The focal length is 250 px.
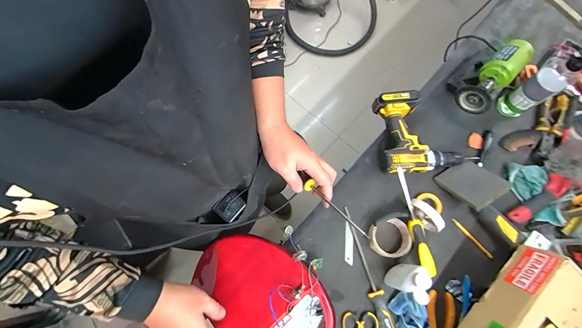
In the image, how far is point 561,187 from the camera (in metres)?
0.604

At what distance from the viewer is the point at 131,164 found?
23.8 centimetres

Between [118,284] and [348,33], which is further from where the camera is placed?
[348,33]

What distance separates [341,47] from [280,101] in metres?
1.497

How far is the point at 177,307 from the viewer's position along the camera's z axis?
15.28 inches

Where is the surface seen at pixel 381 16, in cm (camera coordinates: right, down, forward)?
(79.5, -129.4, 222.6)

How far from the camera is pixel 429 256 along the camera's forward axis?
1.828 ft

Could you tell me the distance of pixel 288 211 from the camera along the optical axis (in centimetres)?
136.9

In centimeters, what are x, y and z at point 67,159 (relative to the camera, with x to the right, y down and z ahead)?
(-17.0, -0.3, 19.3)

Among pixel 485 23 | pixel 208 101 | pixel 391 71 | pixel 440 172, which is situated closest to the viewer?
pixel 208 101

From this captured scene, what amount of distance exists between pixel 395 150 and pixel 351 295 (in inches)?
13.98

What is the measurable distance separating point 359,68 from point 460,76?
1.003 metres

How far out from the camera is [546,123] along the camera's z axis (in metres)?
0.672

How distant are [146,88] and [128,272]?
0.332m

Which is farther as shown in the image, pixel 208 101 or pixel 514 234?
pixel 514 234

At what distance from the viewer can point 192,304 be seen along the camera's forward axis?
1.324 ft

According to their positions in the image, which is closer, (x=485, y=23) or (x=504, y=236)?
(x=504, y=236)

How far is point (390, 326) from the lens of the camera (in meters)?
0.536

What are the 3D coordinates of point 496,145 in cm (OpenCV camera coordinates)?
(55.3, -5.0, 68.5)

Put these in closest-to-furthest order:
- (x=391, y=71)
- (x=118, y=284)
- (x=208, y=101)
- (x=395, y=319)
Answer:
(x=208, y=101) < (x=118, y=284) < (x=395, y=319) < (x=391, y=71)

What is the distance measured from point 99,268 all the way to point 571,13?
1388mm

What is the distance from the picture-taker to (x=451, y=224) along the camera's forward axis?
619 millimetres

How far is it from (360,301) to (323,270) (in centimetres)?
10.3
